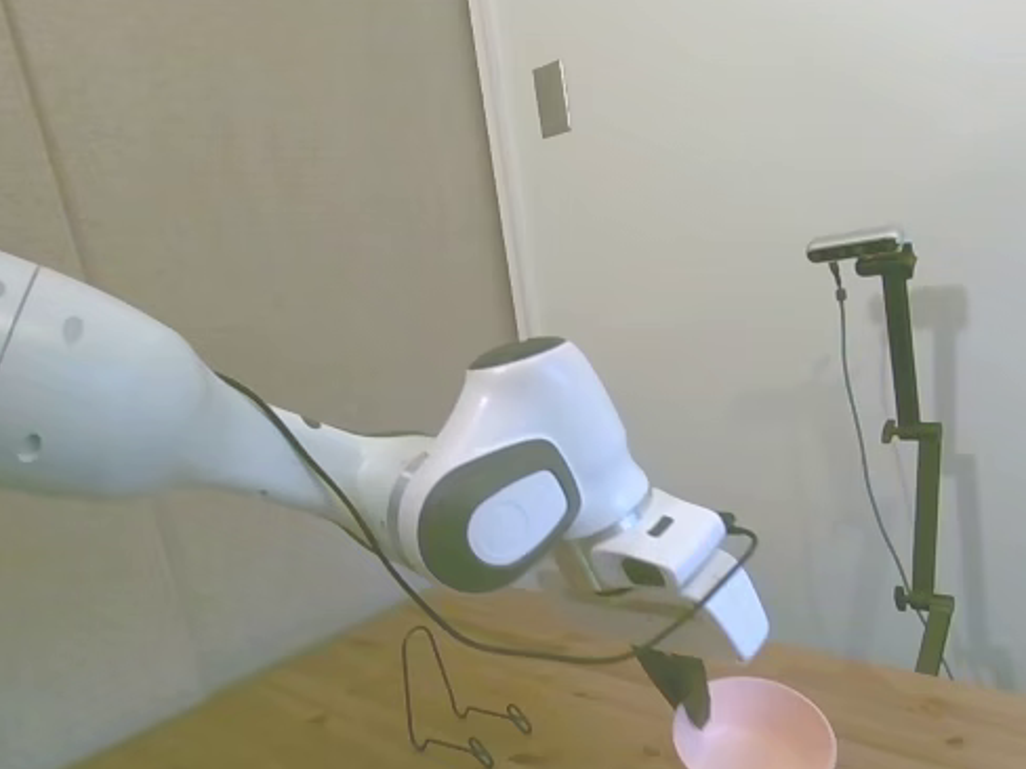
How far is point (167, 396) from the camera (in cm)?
40.6
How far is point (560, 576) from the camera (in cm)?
65.3
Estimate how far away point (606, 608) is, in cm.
63.7
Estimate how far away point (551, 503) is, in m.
0.514
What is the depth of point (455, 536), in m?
0.487
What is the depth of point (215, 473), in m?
0.507
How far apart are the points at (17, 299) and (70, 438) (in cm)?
6.3
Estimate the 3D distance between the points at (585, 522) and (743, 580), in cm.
11.4
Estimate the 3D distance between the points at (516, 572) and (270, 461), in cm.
17.8
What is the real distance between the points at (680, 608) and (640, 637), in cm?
6.5
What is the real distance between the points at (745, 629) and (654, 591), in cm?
6.6
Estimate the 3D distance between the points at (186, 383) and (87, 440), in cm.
5.7
